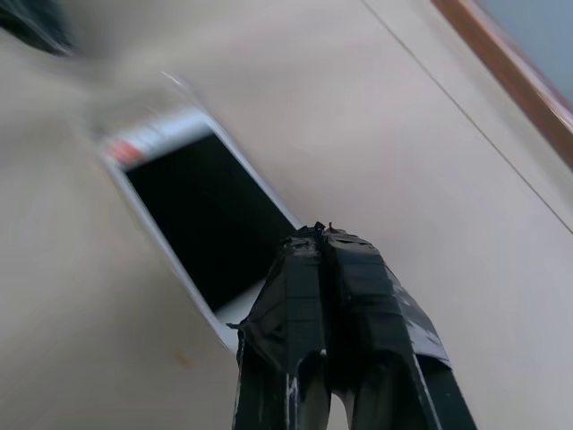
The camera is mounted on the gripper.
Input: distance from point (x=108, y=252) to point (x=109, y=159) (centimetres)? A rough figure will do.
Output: about 5 centimetres
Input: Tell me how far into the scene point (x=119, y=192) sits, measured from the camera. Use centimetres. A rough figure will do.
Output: about 16 centimetres
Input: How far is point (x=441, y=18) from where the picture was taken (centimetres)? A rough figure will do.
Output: about 24 centimetres
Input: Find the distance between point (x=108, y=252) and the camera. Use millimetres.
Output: about 145 millimetres
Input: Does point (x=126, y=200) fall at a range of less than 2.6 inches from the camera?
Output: nope
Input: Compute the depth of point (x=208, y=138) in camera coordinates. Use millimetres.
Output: about 179 millimetres
